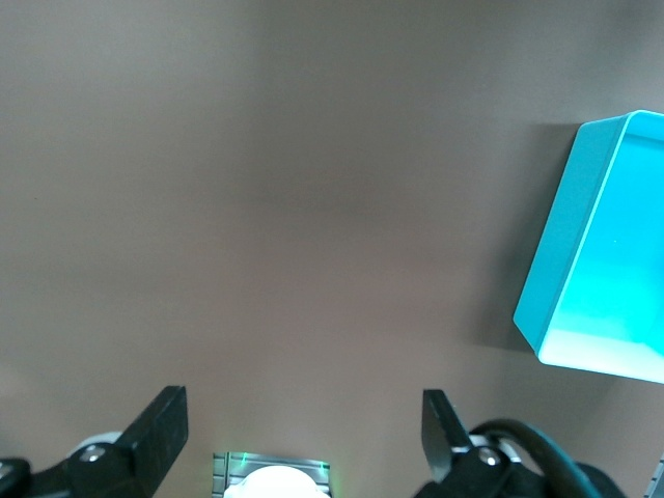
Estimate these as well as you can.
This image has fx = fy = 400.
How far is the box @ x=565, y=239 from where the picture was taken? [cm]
50.9

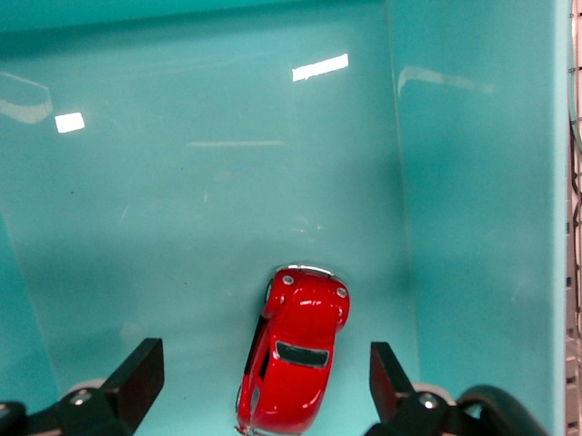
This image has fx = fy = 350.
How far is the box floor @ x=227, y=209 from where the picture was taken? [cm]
19.7

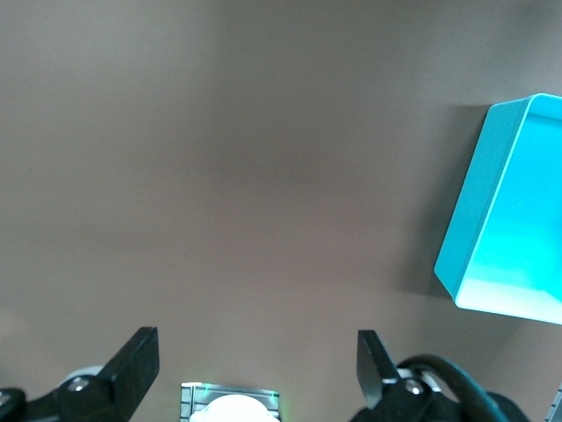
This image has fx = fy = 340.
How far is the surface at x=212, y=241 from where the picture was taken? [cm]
59.0

